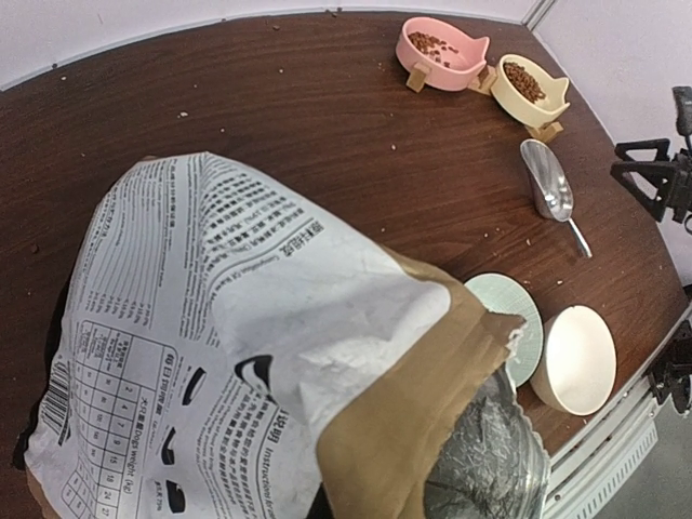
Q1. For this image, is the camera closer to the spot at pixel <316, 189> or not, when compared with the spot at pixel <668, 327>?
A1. Yes.

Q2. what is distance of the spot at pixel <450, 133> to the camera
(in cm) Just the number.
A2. 45.0

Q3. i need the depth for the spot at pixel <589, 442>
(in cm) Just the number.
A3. 36.1

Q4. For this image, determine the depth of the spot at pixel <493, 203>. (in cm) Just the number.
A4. 42.9

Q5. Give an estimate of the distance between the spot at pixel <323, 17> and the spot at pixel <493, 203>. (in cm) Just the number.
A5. 38.6

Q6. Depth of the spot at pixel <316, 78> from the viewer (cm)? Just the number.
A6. 42.5

